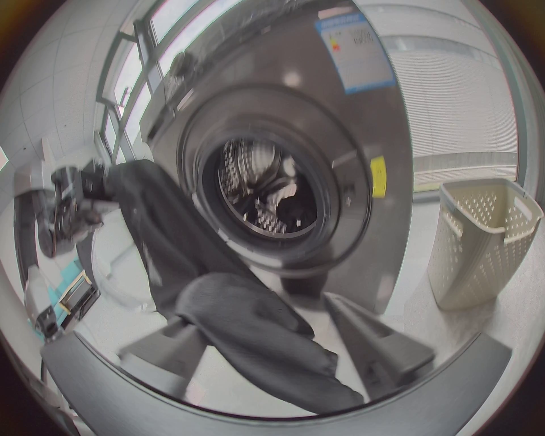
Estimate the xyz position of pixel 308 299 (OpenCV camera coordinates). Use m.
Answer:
(0.114, 0.266, 0.432)

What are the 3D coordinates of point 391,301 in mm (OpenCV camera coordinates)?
(328, 233, 304)

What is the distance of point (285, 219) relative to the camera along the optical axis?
456 mm

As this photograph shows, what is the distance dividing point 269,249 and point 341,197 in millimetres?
242

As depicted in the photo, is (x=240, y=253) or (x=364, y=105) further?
(x=240, y=253)

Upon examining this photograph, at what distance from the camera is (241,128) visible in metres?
0.220

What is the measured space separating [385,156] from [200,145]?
0.334 meters

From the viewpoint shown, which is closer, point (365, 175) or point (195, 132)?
point (365, 175)

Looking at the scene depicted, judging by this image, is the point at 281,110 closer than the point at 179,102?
Yes

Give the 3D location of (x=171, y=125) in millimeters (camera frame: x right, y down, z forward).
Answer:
(-232, -212, 261)

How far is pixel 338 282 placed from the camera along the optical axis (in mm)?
329

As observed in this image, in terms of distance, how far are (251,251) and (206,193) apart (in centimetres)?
19.9

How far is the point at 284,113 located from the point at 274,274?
0.398 m

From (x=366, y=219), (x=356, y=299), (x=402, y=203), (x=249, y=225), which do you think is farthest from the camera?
(x=249, y=225)

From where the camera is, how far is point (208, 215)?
398 millimetres

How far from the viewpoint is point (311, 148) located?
20.1 centimetres

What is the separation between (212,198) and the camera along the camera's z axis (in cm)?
38.9

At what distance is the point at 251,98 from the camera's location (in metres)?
0.185

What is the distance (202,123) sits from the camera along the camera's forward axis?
0.798 feet

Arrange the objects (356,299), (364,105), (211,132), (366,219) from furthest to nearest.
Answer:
(356,299)
(211,132)
(366,219)
(364,105)

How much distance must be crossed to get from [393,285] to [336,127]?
0.352 m

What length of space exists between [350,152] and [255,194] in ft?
1.714

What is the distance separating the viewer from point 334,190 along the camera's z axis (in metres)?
0.220
